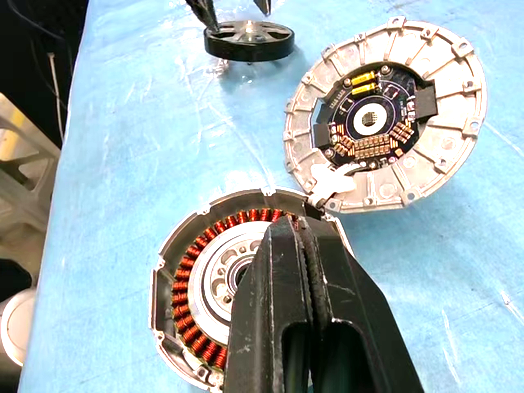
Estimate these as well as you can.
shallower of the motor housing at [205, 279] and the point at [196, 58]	motor housing at [205, 279]
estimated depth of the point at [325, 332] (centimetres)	6.1
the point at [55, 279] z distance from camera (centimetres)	20.1
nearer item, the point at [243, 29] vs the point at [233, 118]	point at [233, 118]
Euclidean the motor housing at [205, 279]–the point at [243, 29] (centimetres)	24.9
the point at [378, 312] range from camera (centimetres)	6.3
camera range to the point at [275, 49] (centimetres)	28.0
